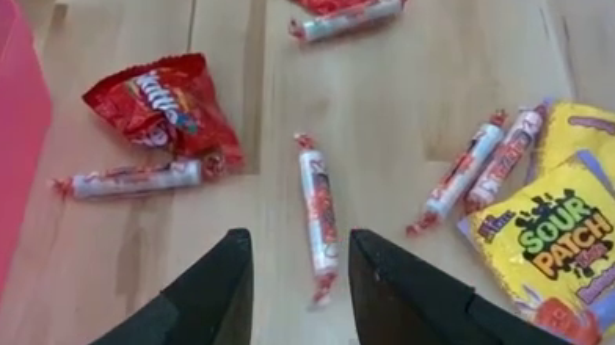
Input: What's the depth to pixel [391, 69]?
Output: Its depth is about 302 mm.
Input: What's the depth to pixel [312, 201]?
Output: Its depth is about 252 mm.
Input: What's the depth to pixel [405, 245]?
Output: Its depth is about 259 mm.
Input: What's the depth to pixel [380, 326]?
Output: Its depth is about 88 mm.
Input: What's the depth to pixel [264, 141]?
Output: Its depth is about 274 mm.
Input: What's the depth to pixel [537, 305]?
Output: Its depth is about 246 mm.
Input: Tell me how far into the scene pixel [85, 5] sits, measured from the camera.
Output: Approximately 301 mm.
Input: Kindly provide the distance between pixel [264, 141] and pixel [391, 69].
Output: They're about 88 mm apart.
